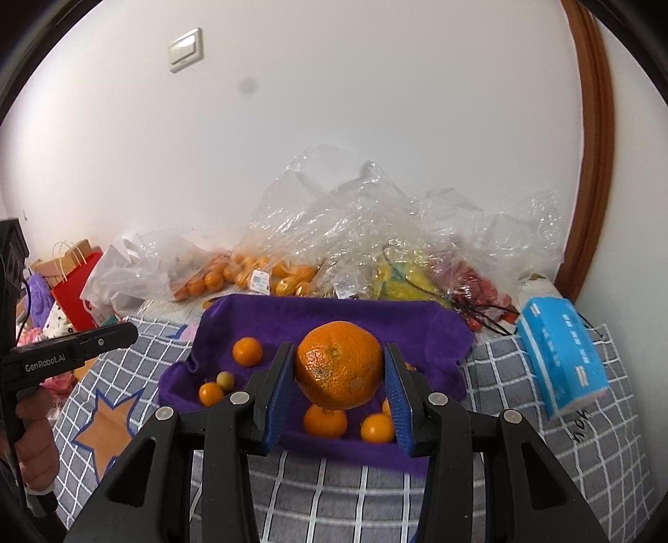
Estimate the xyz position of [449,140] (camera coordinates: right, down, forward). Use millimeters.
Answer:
(182, -238, 348)

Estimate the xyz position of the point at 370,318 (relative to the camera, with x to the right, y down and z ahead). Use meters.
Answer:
(0.044, 0.049, 0.360)

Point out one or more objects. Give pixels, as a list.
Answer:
- blue tissue box (562, 355)

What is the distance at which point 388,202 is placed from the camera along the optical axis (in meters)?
0.40

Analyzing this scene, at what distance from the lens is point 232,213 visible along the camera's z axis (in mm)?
480

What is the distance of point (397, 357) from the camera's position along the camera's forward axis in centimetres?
10.2

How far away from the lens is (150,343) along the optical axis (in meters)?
0.36

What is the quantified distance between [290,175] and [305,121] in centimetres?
11.6

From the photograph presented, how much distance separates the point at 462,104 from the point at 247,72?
14.49 inches

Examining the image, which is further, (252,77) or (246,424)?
(252,77)

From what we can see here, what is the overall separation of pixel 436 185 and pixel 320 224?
212 mm

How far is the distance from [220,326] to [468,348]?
0.35 meters

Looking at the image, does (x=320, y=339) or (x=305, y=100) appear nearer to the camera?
(x=320, y=339)

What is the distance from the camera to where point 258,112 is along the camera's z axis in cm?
36.0

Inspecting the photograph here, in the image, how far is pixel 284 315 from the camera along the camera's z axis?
384 millimetres

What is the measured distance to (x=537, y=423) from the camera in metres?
0.19

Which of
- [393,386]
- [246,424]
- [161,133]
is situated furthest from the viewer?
[161,133]

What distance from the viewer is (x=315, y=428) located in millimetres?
219
